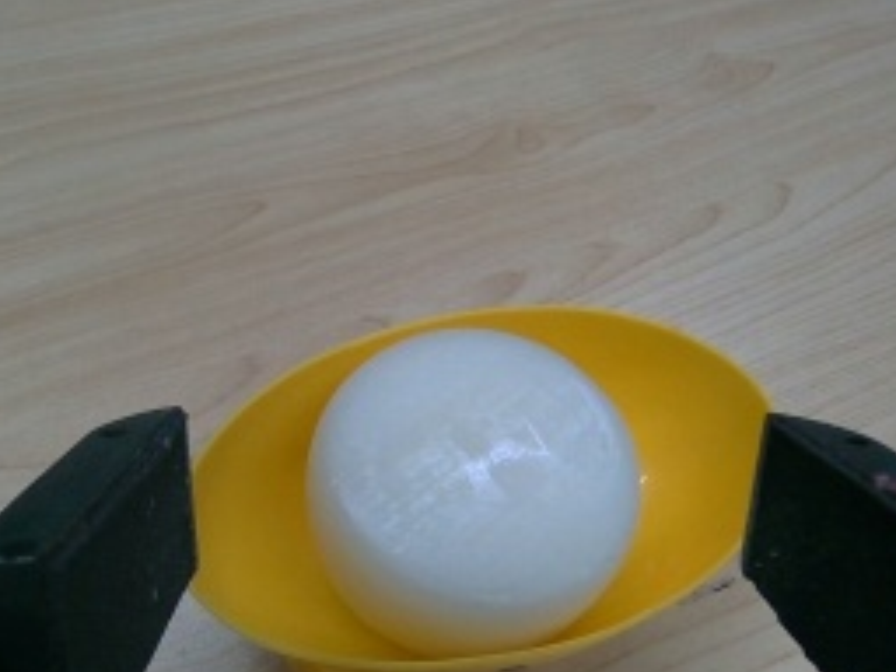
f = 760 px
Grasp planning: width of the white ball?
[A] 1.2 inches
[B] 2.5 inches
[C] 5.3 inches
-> [B]
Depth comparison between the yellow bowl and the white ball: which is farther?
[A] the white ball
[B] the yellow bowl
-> [B]
